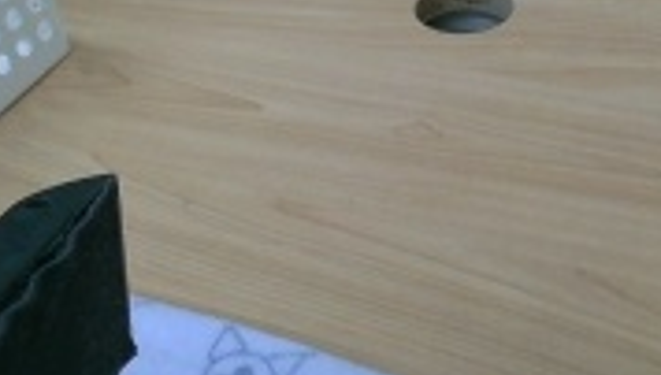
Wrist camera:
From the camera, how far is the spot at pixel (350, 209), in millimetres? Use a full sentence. From the viewpoint of this photo, the spot at pixel (350, 209) is 308 mm away.
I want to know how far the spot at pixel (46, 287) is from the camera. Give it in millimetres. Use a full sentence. The spot at pixel (46, 287) has a depth from the camera of 77 mm.
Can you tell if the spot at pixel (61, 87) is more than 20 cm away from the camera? Yep
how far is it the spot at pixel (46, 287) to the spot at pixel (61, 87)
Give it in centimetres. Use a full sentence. As the crow flies, the spot at pixel (46, 287) to the spot at pixel (61, 87) is 33.6 cm.
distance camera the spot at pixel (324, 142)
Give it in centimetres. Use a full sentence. In camera coordinates, the spot at pixel (324, 142) has a depth of 33.9 cm.
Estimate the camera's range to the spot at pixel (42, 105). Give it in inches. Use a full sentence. From where the picture was taken, the spot at pixel (42, 105) is about 15.1 in away.
